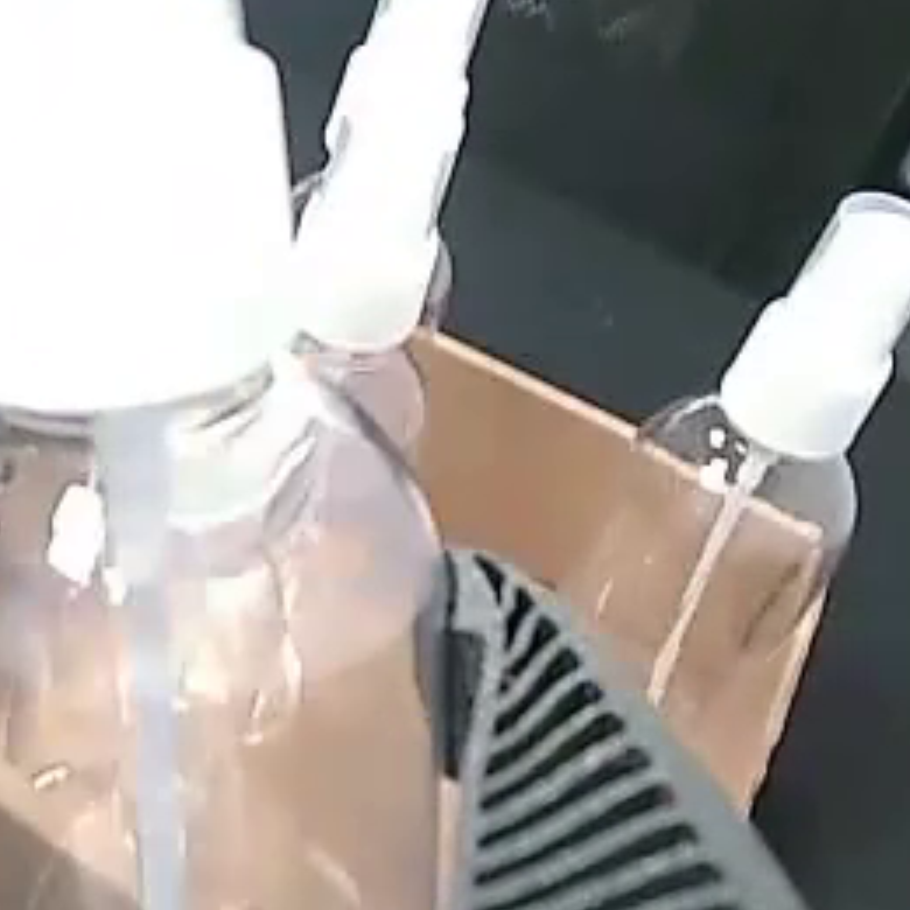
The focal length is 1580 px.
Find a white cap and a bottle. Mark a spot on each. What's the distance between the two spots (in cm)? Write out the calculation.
White cap: at (810, 372), depth ≈ 26.0 cm
Bottle: at (719, 551), depth ≈ 28.5 cm
Difference across the image ≈ 3.3 cm
Depth difference = 28.5 - 26.0 = 2.5 cm
Straight-line distance = sqrt(difference across the image^2 + depth difference^2) = sqrt(3.3^2 + 2.5^2) = 4.1 cm
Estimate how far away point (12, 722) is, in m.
0.11
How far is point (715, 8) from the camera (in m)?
0.63
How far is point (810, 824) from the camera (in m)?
0.34
